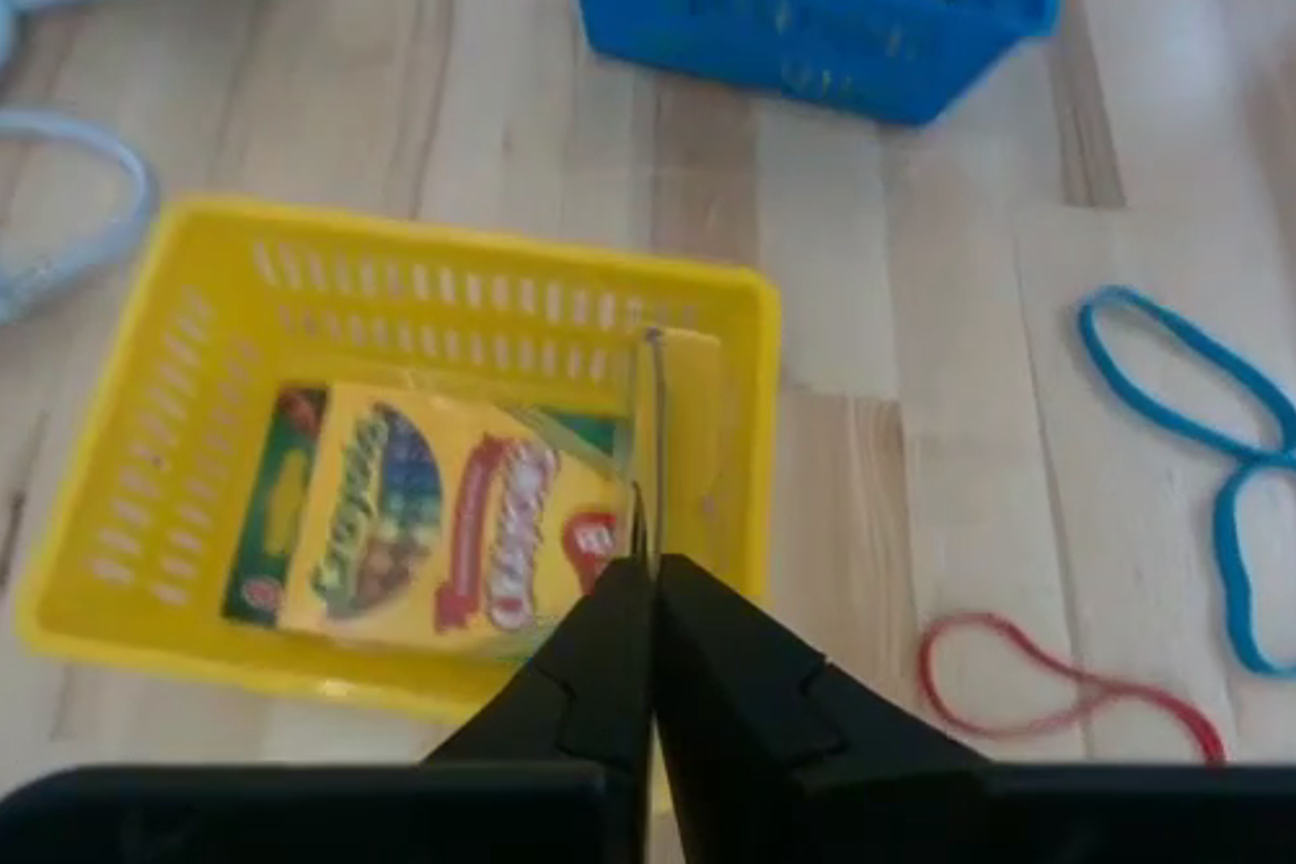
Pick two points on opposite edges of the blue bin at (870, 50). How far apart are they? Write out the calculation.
Actual size ≈ 13.5 cm
Opposite edges: (596, 49), (1010, 49)
Size in the image = 1010 - 596 = 414 px
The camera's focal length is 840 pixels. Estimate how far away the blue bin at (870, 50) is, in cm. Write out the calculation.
Distance = focal length * actual size / size in the image = 840 * 13.5 / 414 = 27.4 cm
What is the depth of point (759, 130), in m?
0.295
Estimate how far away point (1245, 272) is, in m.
0.283
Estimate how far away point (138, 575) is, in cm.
20.0
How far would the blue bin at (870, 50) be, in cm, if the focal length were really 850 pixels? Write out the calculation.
Distance = focal length * actual size / size in the image = 850 * 13.5 / 414 = 27.7 cm
